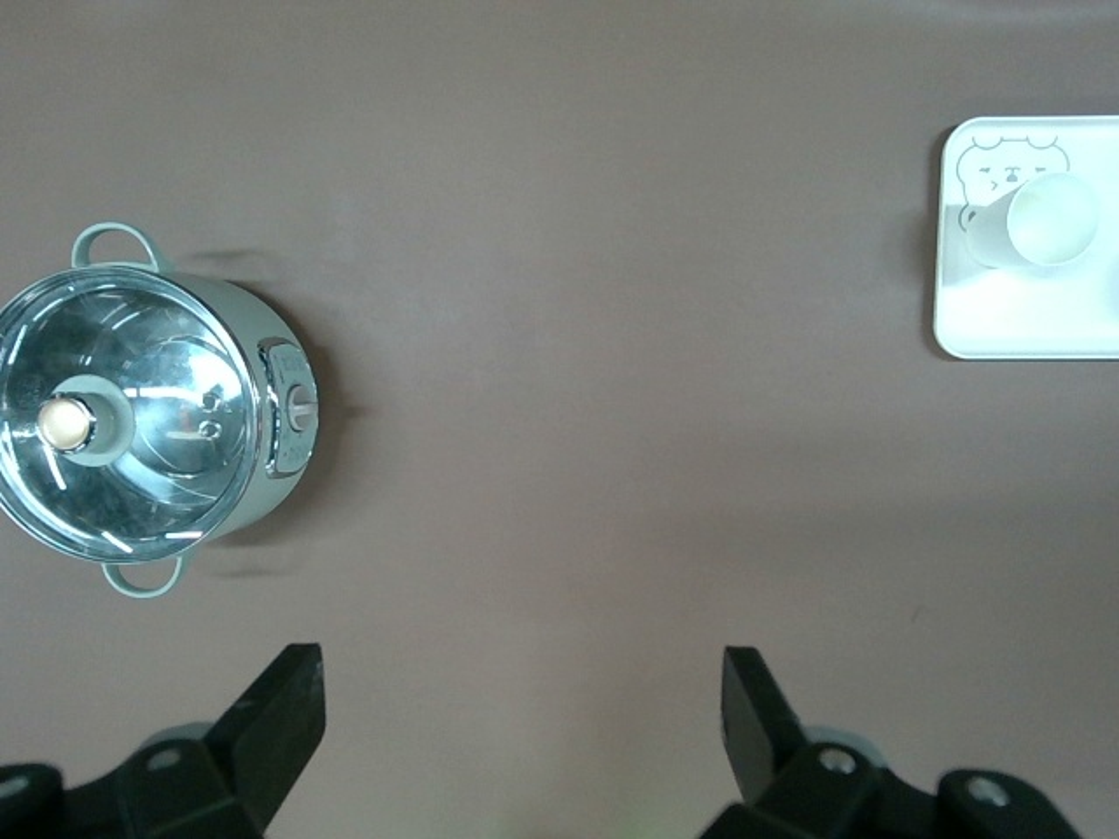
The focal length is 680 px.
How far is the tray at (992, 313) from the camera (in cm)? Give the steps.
Actual span ≈ 22.0 cm
Opposite edges: (1026, 117), (1026, 357)
Span in pixels = 357 − 117 = 240 px
Distance = focal length × actual span ÷ span in pixels = 680 × 22.0 ÷ 240 = 62.3 cm
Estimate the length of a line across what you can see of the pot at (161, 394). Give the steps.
Actual span ≈ 25.2 cm
Opposite edges: (21, 293), (250, 522)
Span in pixels = √((250 − 21)² + (522 − 293)²) = 324 px
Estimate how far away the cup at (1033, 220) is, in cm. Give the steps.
Actual span ≈ 7.2 cm
Opposite edges: (1033, 179), (1033, 266)
Span in pixels = 266 − 179 = 87 px
Distance = focal length × actual span ÷ span in pixels = 680 × 7.2 ÷ 87 = 56.3 cm
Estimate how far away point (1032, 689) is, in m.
0.68
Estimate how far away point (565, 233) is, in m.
0.65
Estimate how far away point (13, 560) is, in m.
0.70
